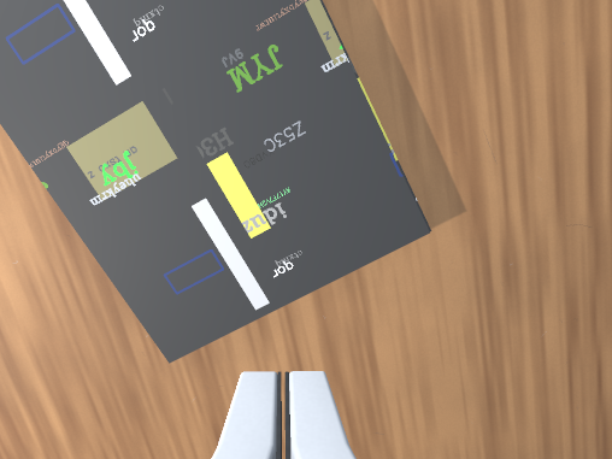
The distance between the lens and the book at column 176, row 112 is 14.4cm.
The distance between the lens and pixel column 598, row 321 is 18.9cm.
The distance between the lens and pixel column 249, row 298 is 16.5cm.
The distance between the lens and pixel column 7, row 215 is 16.3cm.
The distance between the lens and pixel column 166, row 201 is 15.2cm.
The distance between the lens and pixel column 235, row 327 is 16.8cm.
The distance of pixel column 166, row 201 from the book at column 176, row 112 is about 3.4cm.
